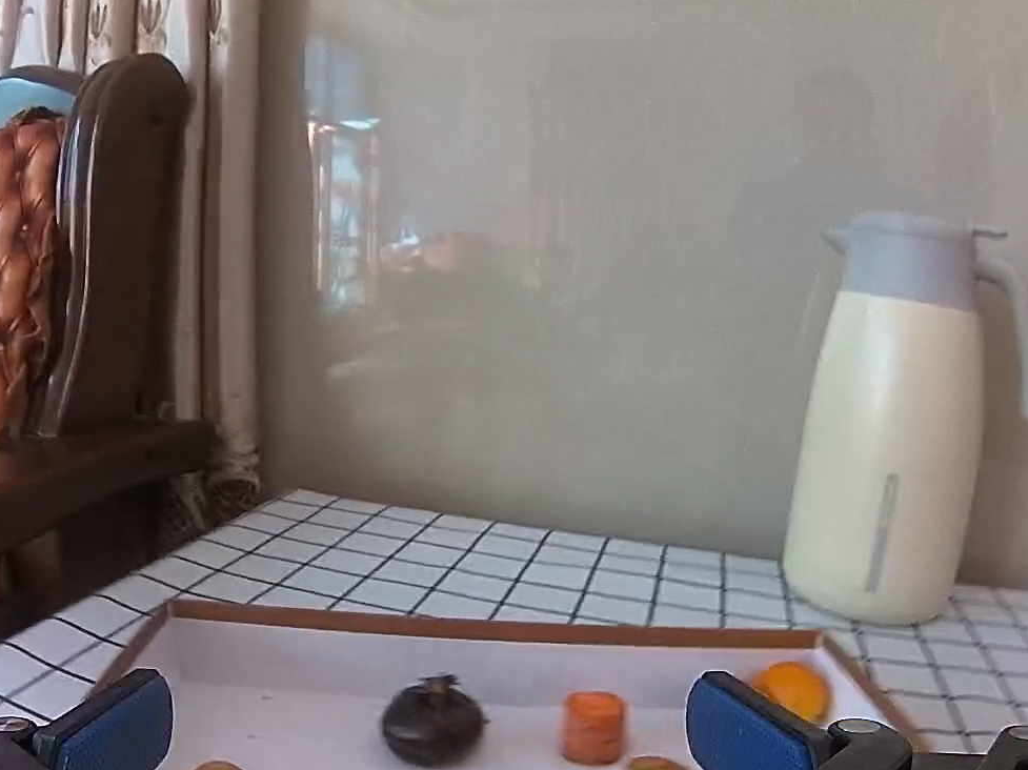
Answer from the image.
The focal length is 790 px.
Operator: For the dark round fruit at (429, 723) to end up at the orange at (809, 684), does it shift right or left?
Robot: right
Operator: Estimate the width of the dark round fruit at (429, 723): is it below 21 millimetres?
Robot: No.
